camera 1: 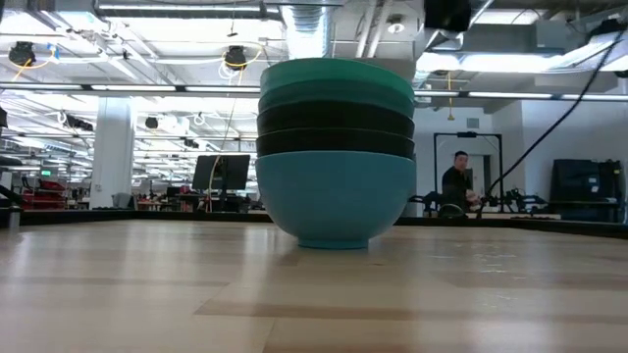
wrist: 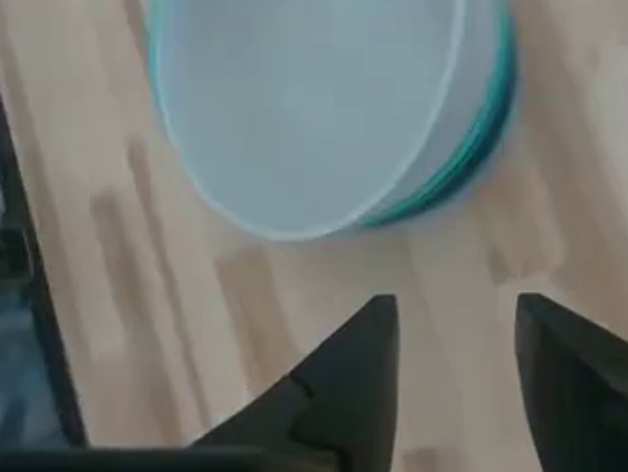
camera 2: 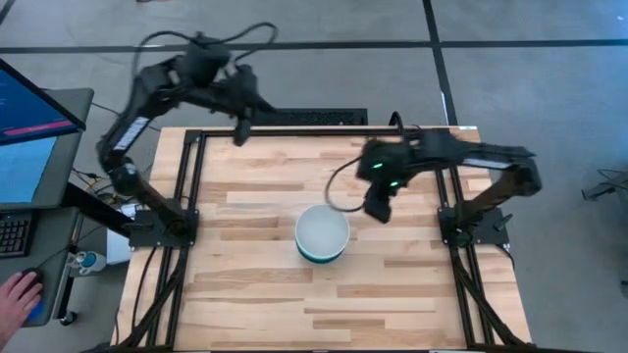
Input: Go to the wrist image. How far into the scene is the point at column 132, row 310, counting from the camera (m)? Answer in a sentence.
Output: The point at column 132, row 310 sits about 0.454 m away.
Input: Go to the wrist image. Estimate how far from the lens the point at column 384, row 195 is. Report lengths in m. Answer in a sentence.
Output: The point at column 384, row 195 sits about 0.231 m away.
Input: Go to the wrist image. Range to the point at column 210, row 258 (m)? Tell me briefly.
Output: Somewhere near 0.428 m.
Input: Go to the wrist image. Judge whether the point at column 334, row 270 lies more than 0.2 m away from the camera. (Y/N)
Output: Y
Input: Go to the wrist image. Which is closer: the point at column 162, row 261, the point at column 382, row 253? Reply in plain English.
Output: The point at column 382, row 253, by the look of it.
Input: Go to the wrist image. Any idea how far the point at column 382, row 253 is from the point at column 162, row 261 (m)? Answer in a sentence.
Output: It's about 0.158 m.
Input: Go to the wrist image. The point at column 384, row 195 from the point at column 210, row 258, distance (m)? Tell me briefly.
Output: roughly 0.221 m
